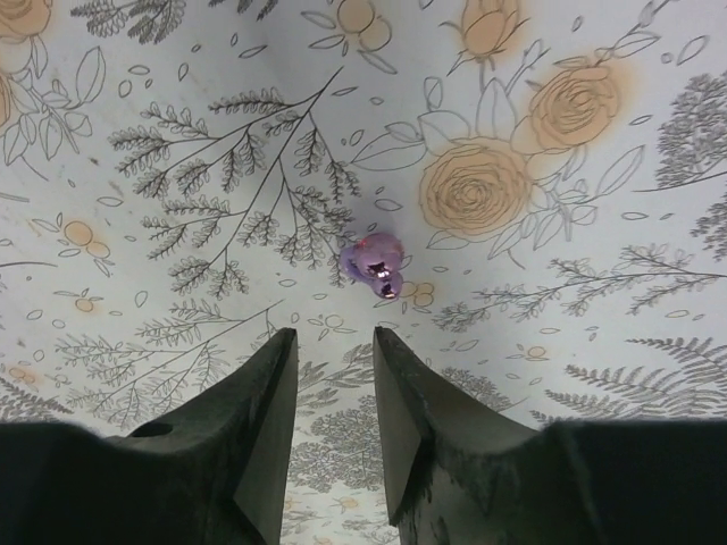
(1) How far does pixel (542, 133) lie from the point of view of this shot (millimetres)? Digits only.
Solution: 164
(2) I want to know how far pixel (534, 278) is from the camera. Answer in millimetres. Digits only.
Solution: 203
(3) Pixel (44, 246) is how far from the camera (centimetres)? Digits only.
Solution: 19.9
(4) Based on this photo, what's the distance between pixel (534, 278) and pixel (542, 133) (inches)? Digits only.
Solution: 2.5
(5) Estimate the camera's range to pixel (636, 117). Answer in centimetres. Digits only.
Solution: 16.0
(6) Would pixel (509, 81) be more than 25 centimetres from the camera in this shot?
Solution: no
